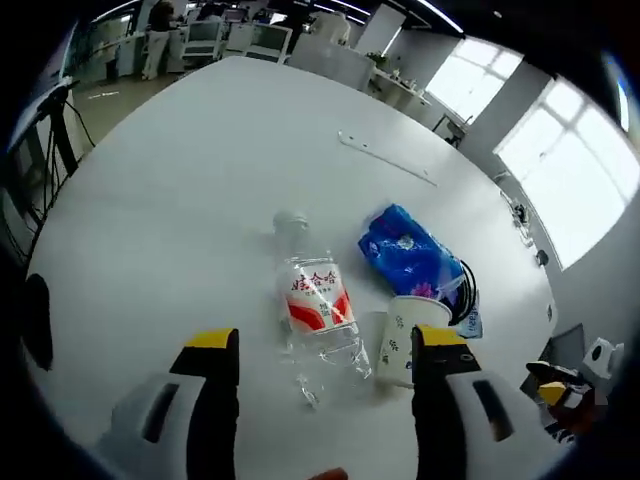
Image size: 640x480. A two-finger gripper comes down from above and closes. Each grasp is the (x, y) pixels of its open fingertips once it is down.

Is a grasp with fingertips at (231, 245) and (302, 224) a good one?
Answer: No

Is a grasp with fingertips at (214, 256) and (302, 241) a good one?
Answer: No

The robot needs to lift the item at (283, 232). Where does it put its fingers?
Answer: [[254, 286], [336, 259]]

